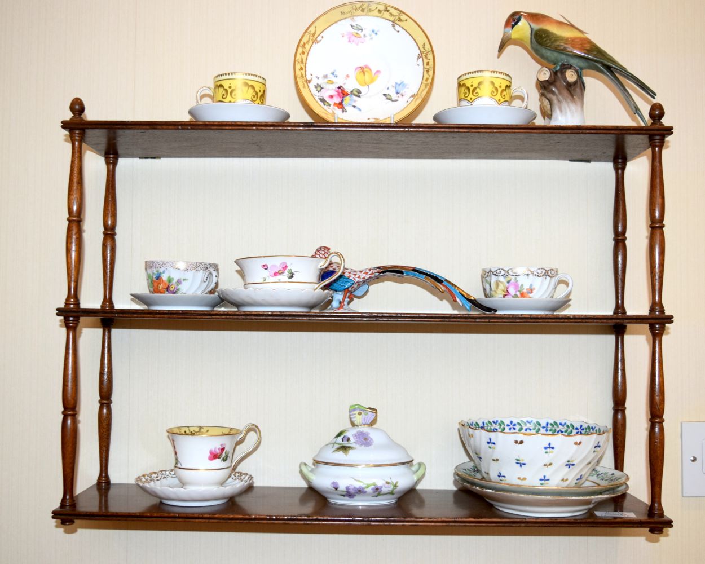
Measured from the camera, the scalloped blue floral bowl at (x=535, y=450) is 4 ft away.
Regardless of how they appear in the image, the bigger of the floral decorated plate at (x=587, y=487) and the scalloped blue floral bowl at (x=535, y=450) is the floral decorated plate.
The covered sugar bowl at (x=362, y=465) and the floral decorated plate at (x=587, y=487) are 1 ft apart.
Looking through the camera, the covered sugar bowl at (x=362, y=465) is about 5 ft away.
